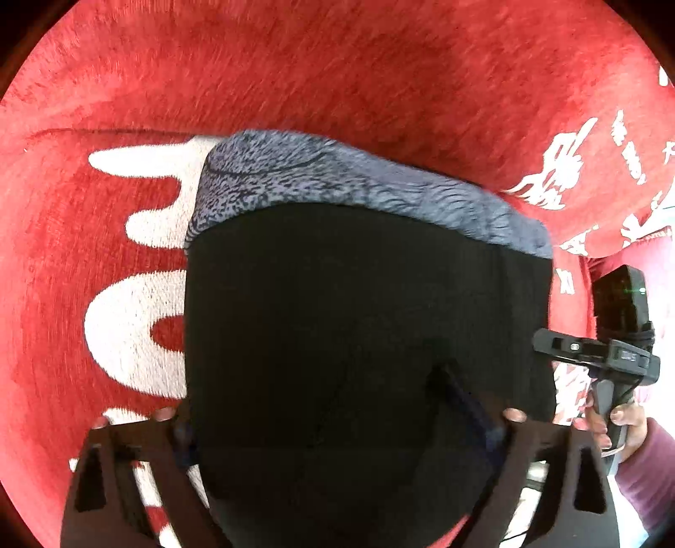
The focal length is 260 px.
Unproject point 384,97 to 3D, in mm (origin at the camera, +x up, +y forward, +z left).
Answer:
(103, 113, -26)

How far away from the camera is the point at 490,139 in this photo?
0.499 ft

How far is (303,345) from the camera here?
0.250 ft

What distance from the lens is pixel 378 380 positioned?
0.085 metres

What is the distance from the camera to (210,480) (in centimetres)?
5.6

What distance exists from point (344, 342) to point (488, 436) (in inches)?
2.28

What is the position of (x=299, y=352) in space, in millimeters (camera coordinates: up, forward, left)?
(-20, 75, 11)

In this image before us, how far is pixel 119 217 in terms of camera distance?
96 mm

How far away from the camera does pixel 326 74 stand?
97 millimetres

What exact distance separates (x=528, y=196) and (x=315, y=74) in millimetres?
287

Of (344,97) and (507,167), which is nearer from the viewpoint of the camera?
(344,97)

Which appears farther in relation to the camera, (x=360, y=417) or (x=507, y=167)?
(x=507, y=167)

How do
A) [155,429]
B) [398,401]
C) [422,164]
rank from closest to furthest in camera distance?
[155,429]
[398,401]
[422,164]

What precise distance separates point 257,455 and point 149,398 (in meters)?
0.076

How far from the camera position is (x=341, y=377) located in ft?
0.261

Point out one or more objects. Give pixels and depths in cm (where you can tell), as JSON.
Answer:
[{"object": "pants", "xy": [359, 337], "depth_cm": 8.6}, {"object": "grey patterned band", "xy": [359, 181]}]

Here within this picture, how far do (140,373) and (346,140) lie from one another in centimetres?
17.1

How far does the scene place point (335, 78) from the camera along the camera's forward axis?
0.100m
